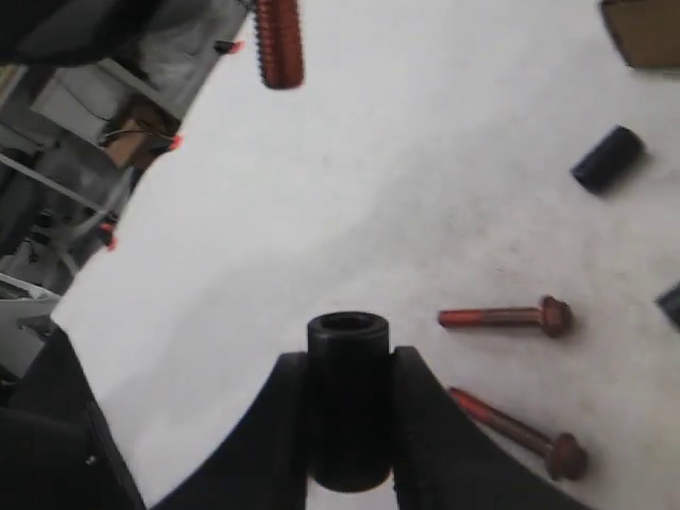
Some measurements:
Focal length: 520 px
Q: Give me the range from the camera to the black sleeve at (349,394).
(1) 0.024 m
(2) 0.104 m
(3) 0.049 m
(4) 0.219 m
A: 2
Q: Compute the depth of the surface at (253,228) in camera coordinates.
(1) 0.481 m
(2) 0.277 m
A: 1
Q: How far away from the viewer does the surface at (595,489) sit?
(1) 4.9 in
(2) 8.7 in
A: 2
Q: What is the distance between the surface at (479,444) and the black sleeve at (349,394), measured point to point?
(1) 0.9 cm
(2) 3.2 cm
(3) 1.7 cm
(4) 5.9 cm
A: 2
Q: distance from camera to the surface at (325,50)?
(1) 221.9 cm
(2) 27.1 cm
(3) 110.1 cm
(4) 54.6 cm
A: 4
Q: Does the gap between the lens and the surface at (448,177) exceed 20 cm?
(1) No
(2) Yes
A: 2
